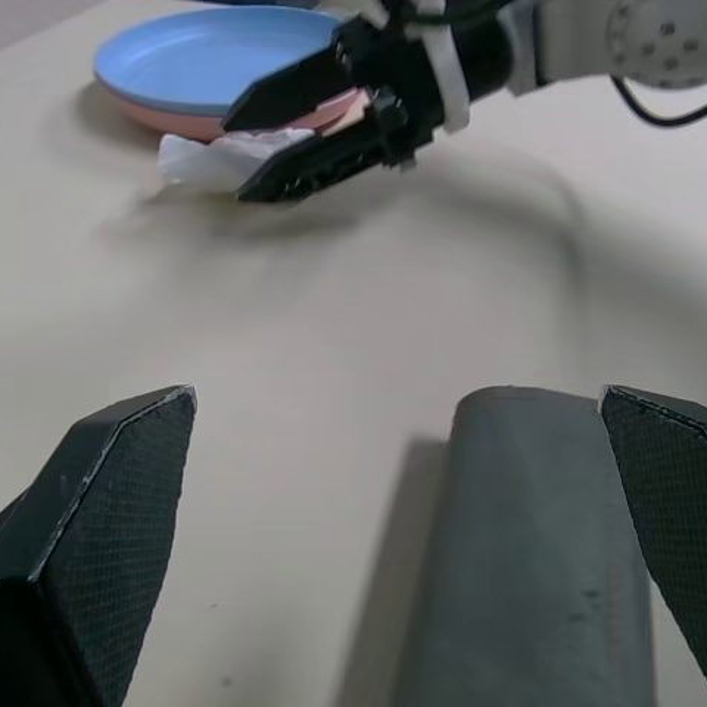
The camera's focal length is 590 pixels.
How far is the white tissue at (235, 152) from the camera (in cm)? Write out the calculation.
True size ≈ 3.2 cm
Endpoints: (234, 132), (237, 188)
Size in pixels = √((237 - 234)² + (188 - 132)²) = 56 px
Distance from the camera = focal length × true size / size in pixels = 590 × 3.2 / 56 = 33.7 cm
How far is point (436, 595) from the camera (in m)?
0.147
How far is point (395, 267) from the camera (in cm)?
29.0
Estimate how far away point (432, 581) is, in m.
0.151
